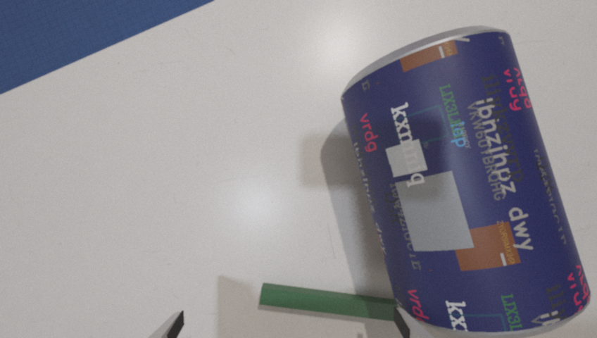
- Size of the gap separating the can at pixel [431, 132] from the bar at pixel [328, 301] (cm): 1
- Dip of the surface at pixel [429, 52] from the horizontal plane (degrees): 21
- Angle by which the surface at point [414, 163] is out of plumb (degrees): 49
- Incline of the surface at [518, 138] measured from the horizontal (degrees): 16
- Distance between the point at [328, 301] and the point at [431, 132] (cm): 11
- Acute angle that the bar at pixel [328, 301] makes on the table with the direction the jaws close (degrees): 8
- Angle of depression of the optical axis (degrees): 86
